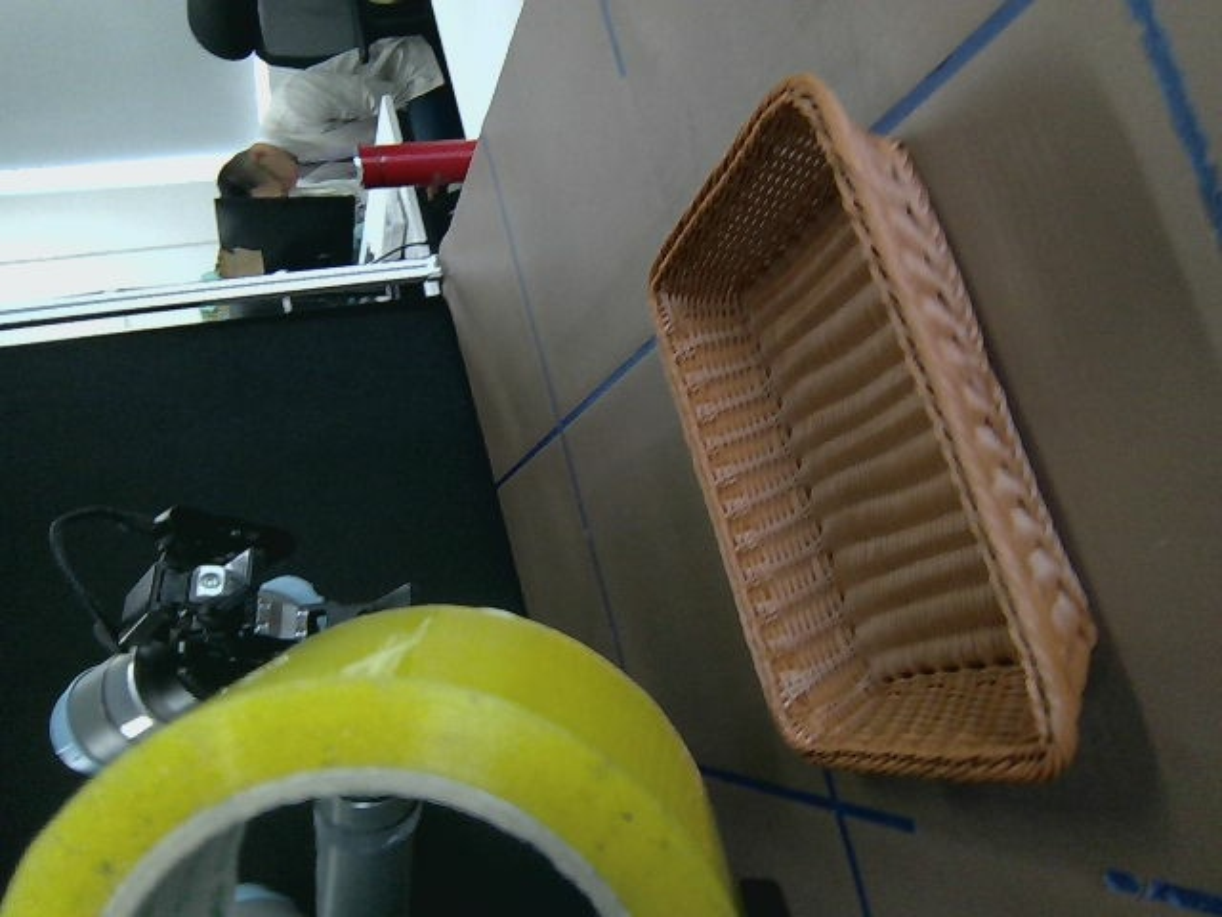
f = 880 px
Q1. What distance is the basket from the camera at?
A1. 506 mm

Q2. Distance from the tape at pixel (x=478, y=711) to the basket at pixel (x=919, y=629)?
A2. 458 mm

Q3. Can you estimate how long the basket is?
A3. 341 mm

